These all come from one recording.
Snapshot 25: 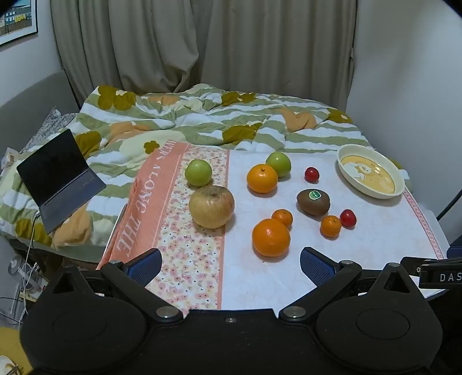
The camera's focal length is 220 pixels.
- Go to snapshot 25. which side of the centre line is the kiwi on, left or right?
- Right.
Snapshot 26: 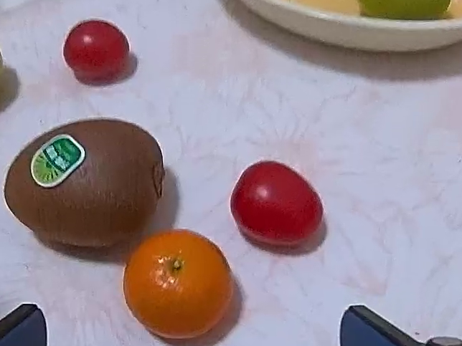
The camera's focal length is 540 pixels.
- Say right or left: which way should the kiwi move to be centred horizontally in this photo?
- Right.
